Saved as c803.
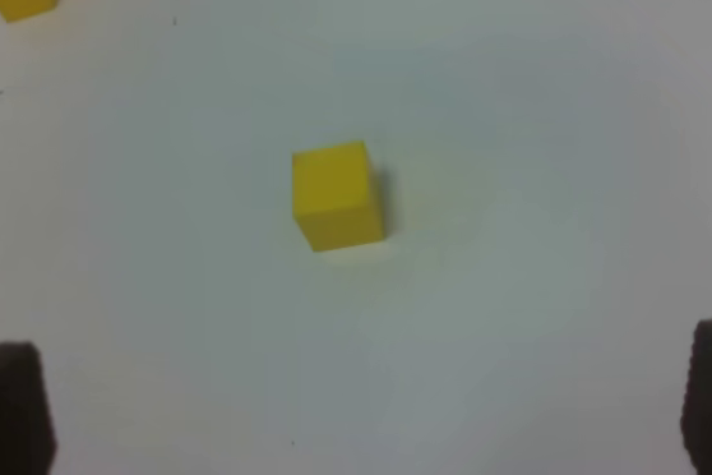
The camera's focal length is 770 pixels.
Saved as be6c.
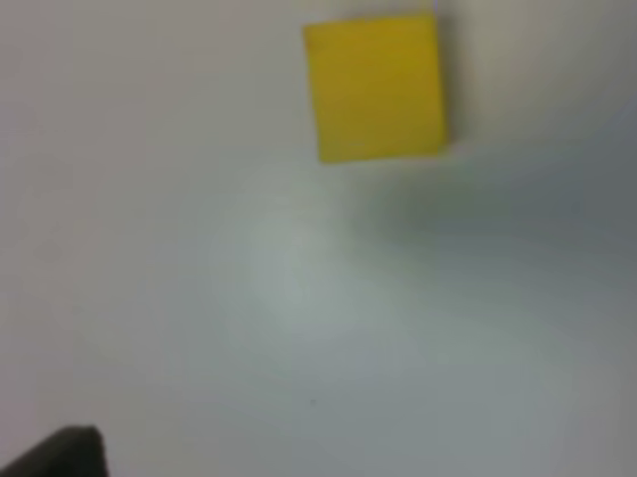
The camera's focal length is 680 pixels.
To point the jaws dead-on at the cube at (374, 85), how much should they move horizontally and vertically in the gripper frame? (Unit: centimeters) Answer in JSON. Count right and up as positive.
{"right_cm": 0.0, "up_cm": 4.7}
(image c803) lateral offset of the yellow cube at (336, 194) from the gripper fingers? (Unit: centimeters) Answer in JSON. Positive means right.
{"right_cm": -0.1}
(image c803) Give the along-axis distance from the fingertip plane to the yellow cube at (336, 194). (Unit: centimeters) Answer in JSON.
{"estimate_cm": 24.7}
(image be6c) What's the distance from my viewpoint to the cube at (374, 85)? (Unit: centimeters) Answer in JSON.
{"estimate_cm": 21.7}
